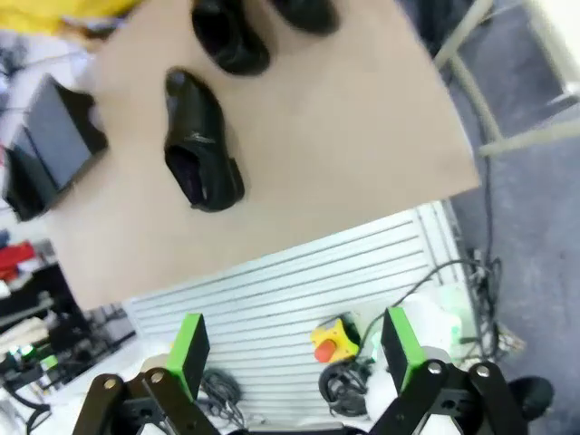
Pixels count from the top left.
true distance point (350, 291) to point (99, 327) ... 111.7 inches
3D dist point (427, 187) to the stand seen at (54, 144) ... 32.3 inches
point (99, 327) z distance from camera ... 102.5 inches
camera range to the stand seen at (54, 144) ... 25.7 inches
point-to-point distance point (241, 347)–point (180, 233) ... 15.5 inches
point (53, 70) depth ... 83.0 inches
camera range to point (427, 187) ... 17.0 inches
